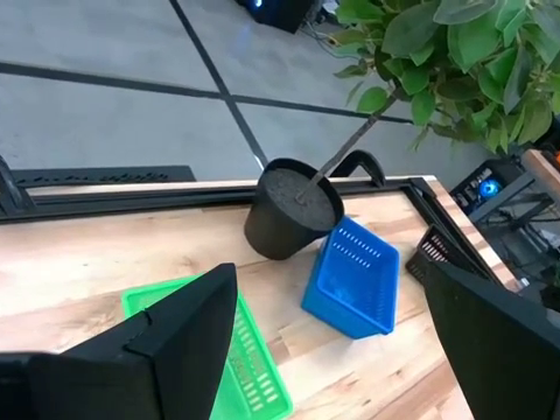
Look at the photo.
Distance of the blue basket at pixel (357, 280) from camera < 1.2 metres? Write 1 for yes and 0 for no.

1

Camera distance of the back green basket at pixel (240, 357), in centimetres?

The distance from the camera to the back green basket at pixel (240, 357) is 38.9 centimetres.

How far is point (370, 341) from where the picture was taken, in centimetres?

In this image, the depth of point (370, 341) is roughly 51.5 centimetres.

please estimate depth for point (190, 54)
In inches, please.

From the viewpoint of this photo, point (190, 54) is 97.2 inches away.

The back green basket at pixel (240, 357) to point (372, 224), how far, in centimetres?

Going straight from the back green basket at pixel (240, 357) to point (372, 224) covers 39.5 centimetres.

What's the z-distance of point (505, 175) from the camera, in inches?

Looking through the camera, point (505, 175) is about 99.3 inches away.

